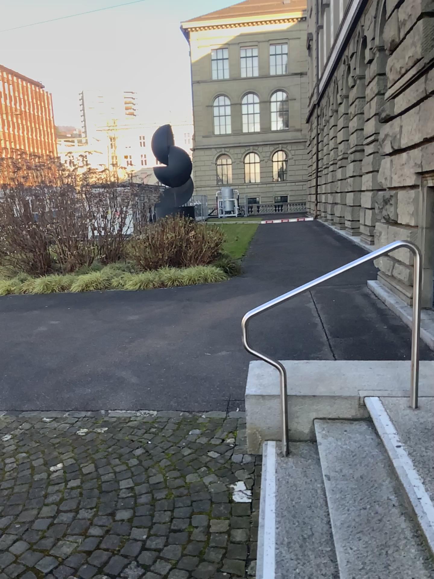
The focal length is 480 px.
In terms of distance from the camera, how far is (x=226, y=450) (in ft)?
10.3

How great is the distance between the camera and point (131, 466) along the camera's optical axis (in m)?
3.06

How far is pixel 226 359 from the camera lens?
4906 mm

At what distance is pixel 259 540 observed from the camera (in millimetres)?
2207

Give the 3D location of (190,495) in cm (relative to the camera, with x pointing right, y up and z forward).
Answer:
(-15, -120, 271)

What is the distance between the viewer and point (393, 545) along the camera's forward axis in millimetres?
1904

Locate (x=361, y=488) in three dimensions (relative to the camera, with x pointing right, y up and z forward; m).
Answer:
(0.69, -0.97, 2.26)

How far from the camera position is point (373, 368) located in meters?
3.29

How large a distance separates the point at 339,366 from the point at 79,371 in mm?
2662

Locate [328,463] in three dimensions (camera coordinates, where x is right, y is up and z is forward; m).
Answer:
(0.58, -0.93, 2.48)

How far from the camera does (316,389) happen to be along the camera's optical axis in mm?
3117

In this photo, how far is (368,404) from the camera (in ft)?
8.74

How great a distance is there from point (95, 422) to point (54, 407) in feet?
1.87

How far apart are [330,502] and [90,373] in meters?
3.08

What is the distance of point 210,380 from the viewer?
4434 millimetres

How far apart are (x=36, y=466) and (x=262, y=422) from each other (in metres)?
1.49

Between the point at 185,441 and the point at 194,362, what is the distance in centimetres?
160
